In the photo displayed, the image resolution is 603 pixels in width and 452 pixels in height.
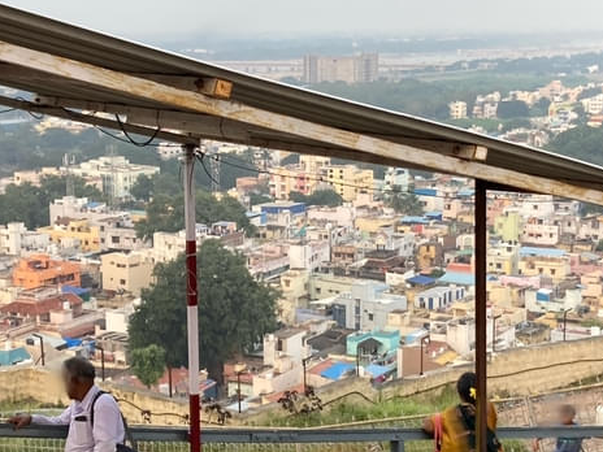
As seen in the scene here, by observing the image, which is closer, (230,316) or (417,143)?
(417,143)

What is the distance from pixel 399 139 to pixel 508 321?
113 ft

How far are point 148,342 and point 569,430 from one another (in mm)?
25246

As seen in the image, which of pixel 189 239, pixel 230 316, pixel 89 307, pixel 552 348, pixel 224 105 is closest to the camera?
pixel 224 105

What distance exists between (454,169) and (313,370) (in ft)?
98.3

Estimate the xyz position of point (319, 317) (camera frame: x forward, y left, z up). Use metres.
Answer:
(38.71, -0.70, -3.64)

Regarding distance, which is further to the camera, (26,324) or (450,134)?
(26,324)

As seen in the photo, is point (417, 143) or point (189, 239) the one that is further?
point (189, 239)

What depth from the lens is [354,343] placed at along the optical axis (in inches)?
1396

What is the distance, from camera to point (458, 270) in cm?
4418

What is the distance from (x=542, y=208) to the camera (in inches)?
2036

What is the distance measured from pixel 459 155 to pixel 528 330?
109 ft

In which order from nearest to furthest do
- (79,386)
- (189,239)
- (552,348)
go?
(79,386) → (189,239) → (552,348)

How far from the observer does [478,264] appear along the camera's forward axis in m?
3.67

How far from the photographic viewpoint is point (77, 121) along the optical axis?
4.91 m

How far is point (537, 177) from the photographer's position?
3.26 metres

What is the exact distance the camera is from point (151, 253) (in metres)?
40.0

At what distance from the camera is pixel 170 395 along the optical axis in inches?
846

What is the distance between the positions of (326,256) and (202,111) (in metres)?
42.6

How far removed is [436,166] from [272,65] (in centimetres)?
7802

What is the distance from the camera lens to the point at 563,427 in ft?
17.9

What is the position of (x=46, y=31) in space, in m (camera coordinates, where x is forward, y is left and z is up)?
(2.38, 0.62, 0.47)

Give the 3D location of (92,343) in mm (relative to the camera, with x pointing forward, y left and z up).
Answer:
(31959, 6828, -3851)
